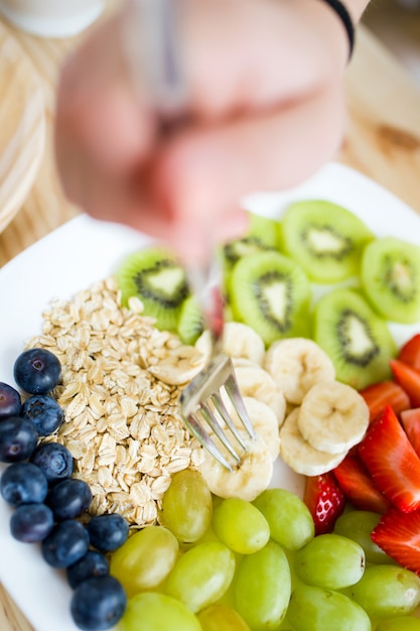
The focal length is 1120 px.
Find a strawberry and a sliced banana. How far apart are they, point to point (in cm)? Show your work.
Strawberry: at (323, 501), depth ≈ 46.9 cm
Sliced banana: at (242, 473), depth ≈ 46.2 cm
Offset across the image ≈ 3.7 cm
Depth offset = 46.9 - 46.2 = 0.7 cm
Straight-line distance = sqrt(offset across the image^2 + depth offset^2) = sqrt(3.7^2 + 0.7^2) = 3.8 cm
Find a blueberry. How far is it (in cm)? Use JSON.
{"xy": [37, 371], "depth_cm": 44.8}
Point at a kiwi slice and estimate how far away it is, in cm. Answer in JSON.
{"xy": [354, 338], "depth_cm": 52.4}
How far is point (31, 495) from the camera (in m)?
0.42
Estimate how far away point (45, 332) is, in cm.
47.4
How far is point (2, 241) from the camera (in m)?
0.52
